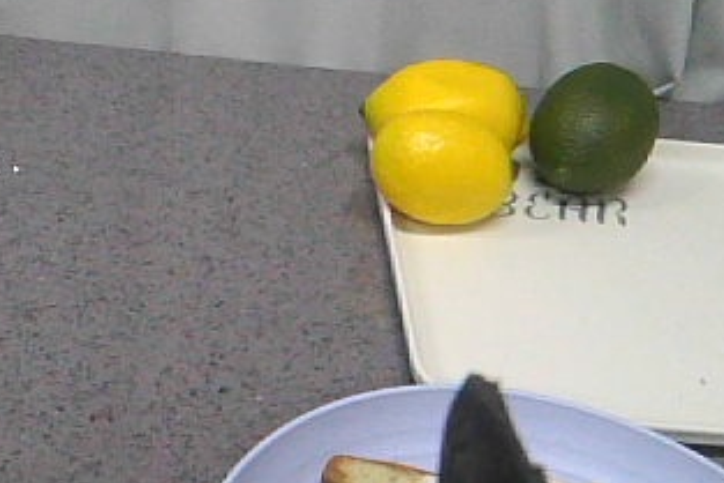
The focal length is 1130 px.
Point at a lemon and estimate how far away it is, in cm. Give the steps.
Position in the image: (440, 167)
Opposite edges: (371, 166), (510, 166)
Apparent size = 510 - 371 = 139 px
True size ~ 7.1 cm
Depth = focal length * true size / apparent size = 1130 * 7.1 / 139 = 57.7 cm
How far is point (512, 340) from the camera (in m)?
0.522
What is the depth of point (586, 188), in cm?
62.5
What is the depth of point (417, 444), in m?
0.436
